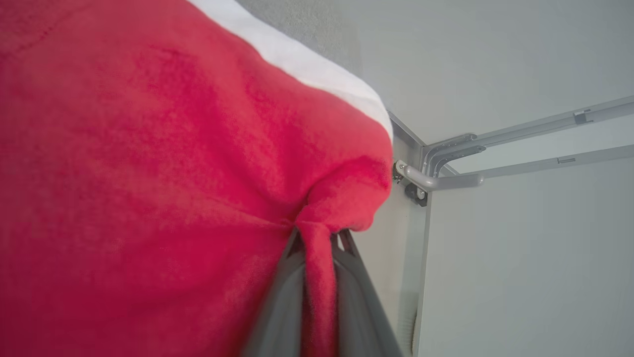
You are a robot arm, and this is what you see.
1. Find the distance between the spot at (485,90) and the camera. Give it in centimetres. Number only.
59.2
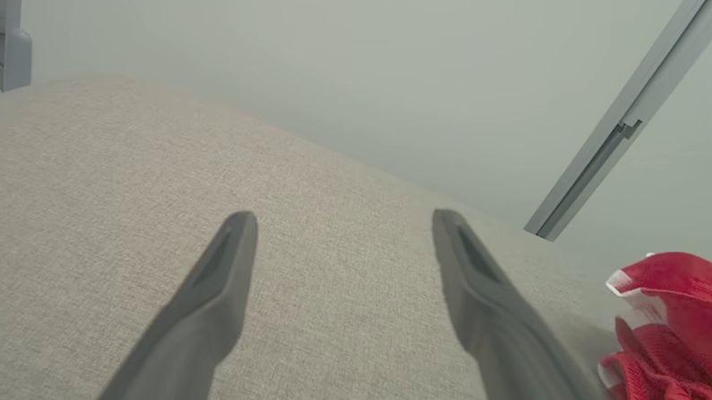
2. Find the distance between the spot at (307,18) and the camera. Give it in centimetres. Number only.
67.6
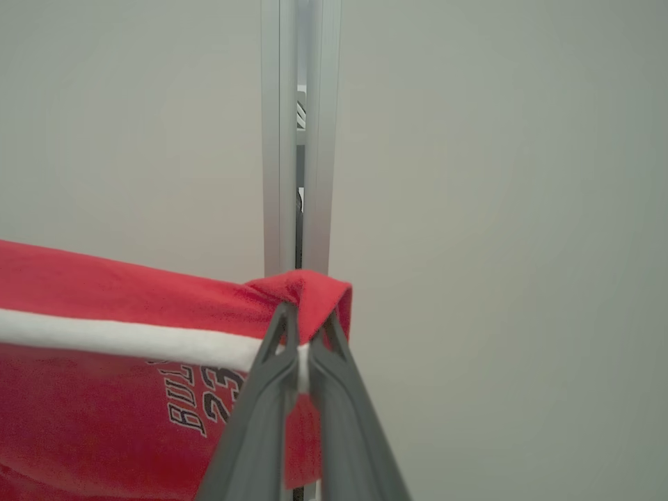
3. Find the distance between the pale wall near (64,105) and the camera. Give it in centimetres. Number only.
37.5
